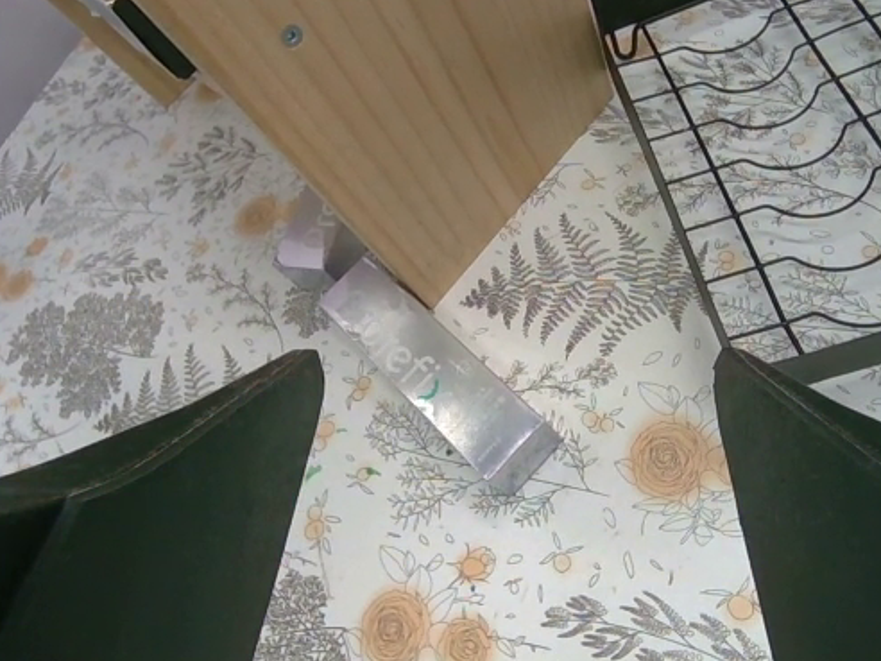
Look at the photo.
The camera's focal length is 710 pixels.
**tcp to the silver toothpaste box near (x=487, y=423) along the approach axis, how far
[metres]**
Roughly 0.097 metres

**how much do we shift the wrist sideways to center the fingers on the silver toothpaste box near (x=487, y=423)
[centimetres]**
Left: 1.7 centimetres

